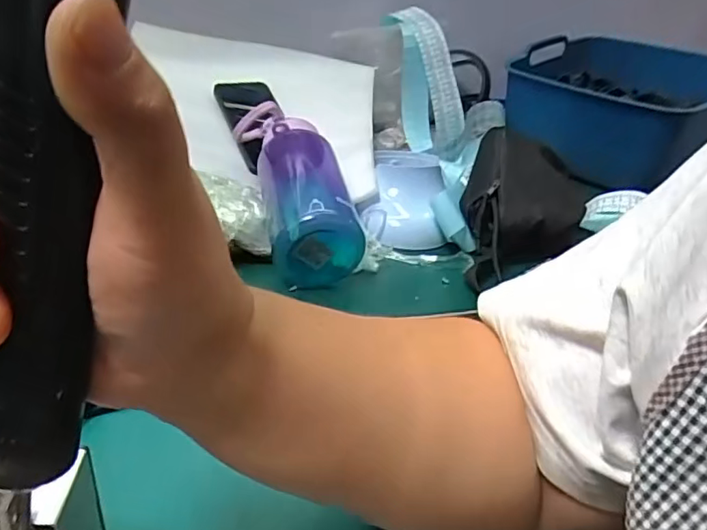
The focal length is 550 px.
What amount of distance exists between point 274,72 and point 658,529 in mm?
714

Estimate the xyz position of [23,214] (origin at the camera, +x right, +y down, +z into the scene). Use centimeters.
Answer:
(-8.6, -1.3, 13.6)

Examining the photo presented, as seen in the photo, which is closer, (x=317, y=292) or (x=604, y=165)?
(x=317, y=292)

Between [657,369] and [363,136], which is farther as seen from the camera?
[363,136]

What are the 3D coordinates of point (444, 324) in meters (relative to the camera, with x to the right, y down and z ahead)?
(0.046, 0.031, 0.287)

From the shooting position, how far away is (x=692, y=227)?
212 mm

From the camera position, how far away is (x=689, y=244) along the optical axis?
0.212m

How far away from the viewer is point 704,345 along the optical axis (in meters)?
0.194

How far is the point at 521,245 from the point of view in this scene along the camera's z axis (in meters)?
0.581

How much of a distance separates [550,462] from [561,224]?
0.382 metres

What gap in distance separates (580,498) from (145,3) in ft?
4.183

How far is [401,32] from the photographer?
837mm

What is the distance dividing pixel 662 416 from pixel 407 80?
0.704 m

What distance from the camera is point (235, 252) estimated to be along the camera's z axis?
1.823 feet

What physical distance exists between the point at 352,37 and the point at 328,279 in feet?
1.450

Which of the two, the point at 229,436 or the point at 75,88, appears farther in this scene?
the point at 229,436

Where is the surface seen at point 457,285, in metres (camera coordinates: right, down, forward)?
(0.106, 0.022, 0.577)

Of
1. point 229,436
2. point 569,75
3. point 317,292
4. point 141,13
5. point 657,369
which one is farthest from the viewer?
point 141,13

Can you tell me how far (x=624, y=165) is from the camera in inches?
30.66

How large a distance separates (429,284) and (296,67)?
406 millimetres

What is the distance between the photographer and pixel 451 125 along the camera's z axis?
0.865m

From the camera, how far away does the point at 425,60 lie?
822 mm

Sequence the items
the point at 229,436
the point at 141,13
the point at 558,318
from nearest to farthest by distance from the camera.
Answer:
1. the point at 229,436
2. the point at 558,318
3. the point at 141,13
